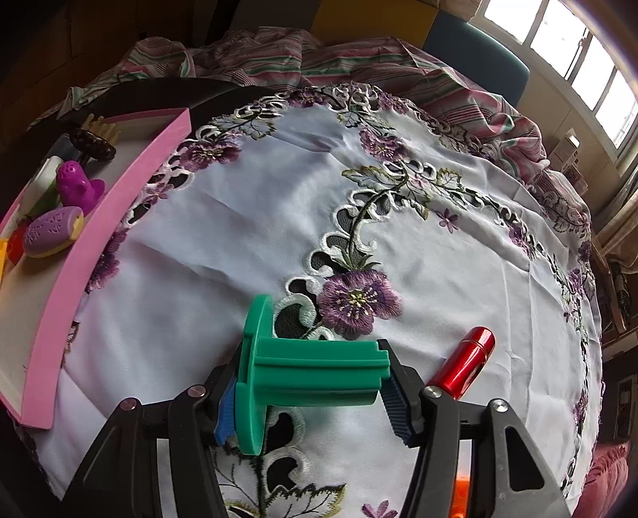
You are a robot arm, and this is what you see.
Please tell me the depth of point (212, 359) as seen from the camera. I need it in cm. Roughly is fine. about 12 cm
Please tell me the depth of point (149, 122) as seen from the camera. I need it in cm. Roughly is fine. about 18 cm
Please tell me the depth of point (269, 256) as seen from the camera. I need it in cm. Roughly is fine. about 16 cm
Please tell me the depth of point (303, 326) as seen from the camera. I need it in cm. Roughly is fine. about 14 cm
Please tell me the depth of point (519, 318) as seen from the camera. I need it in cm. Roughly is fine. about 18 cm
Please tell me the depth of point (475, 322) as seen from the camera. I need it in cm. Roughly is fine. about 17 cm
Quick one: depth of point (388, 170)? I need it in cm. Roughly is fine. about 23 cm
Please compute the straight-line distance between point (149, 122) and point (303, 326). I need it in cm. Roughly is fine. about 27 cm
